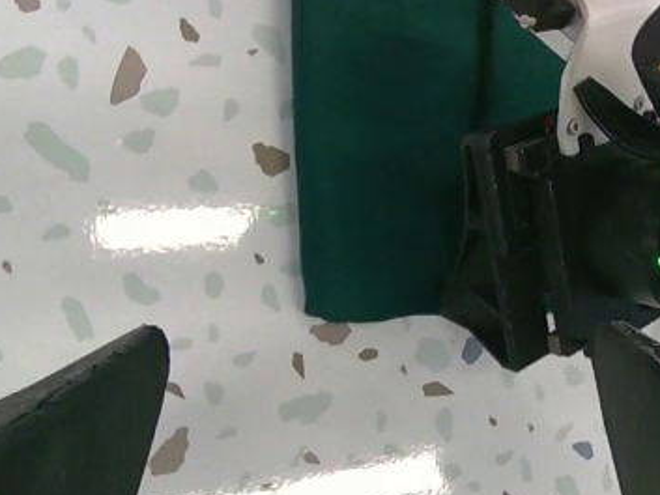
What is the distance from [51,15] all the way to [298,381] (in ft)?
0.643

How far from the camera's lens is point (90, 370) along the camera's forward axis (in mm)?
121

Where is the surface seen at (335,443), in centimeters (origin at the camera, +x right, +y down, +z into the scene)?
(0.4, 9.3, 35.5)

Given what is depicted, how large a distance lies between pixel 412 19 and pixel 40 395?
29.3 cm

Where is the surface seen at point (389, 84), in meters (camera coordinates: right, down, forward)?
(0.030, -0.080, 0.354)

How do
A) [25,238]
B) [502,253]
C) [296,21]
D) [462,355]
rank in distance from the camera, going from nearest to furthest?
1. [502,253]
2. [25,238]
3. [296,21]
4. [462,355]

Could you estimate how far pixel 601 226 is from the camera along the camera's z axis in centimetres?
25.5

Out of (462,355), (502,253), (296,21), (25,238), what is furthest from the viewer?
(462,355)

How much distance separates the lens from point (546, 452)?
39.7 cm

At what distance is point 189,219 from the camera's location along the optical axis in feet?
1.112

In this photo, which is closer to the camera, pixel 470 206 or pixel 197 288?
pixel 470 206

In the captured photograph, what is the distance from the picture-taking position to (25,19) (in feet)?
1.055

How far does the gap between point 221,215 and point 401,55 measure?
0.117 meters

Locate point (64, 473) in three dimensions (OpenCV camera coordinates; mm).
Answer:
(-37, 32, 110)

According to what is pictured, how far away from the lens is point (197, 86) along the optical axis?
0.345m

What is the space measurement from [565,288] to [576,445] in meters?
0.178

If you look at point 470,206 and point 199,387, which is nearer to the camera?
point 470,206

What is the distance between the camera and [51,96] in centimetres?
32.3

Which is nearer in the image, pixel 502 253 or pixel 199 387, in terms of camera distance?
pixel 502 253

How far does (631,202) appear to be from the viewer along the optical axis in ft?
0.800

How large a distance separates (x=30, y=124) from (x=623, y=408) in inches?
10.80

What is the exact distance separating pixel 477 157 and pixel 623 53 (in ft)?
0.210

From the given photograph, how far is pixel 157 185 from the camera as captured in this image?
0.335 meters
